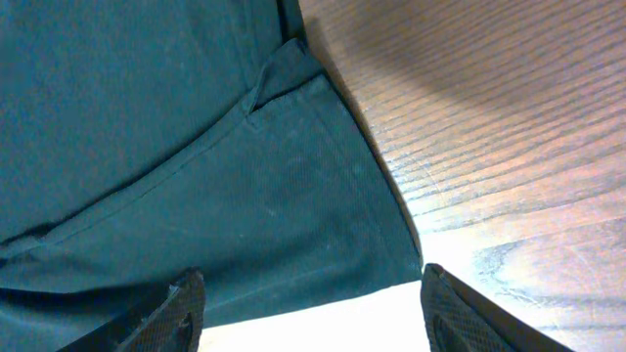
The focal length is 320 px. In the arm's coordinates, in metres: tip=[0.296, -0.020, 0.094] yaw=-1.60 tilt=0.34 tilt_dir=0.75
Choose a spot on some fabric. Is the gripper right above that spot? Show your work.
Fabric: at (188, 160)
Going straight down, the gripper lands at: (351, 201)
Gap right in the picture ≈ -0.112 m
Gap up in the picture ≈ 0.021 m
Picture right, in the arm's axes = (cos(yaw), sin(yaw)) = (cos(-1.60), sin(-1.60)) = (-0.029, -1.000)
Picture up, in the arm's axes = (-sin(yaw), cos(yaw)) = (1.000, -0.029)
Move = gap right · picture right + gap up · picture up = -0.112 · (-0.029, -1.000) + 0.021 · (1.000, -0.029) = (0.024, 0.111) m
New position = tip + move = (0.296, -0.020) + (0.024, 0.111) = (0.320, 0.091) m
Length of the move = √(0.024² + 0.111²) = 0.114 m
Lined up (within 0.02 m)? 0.114 ≥ 0.02, so no
